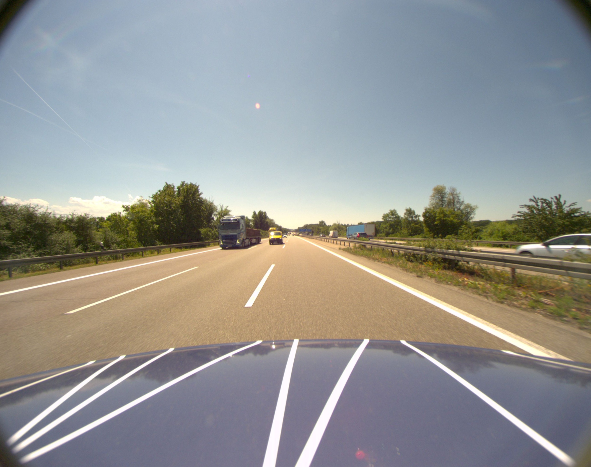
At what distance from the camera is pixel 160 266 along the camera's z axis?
11903 millimetres

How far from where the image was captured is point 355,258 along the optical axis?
43.8ft

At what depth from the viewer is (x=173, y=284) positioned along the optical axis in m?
7.39

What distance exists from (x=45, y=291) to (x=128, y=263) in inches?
291

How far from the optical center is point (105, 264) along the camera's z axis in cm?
1399

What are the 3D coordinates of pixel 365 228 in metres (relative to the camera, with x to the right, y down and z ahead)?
(16.29, -1.70, 49.43)

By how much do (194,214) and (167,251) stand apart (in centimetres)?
1145

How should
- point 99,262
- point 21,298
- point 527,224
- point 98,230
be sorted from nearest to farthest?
1. point 21,298
2. point 99,262
3. point 98,230
4. point 527,224

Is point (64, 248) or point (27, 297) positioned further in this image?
point (64, 248)

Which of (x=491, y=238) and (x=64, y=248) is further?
(x=491, y=238)

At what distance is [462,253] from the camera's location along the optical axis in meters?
7.18

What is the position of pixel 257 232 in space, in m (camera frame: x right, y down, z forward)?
(-6.60, -0.51, 34.54)

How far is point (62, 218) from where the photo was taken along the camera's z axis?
1516cm

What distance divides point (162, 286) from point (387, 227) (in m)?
66.3

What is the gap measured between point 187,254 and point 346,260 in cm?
1433

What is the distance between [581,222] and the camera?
26038 mm

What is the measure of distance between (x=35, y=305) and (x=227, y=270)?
5.66 meters

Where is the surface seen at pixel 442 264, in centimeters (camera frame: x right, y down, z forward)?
(531, 103, 756)

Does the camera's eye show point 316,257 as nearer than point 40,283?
No

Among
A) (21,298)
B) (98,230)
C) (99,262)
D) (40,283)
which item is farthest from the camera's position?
(98,230)

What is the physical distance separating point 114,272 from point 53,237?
7.93 meters

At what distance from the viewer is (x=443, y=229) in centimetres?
3855

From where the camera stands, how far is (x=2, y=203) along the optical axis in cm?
1190
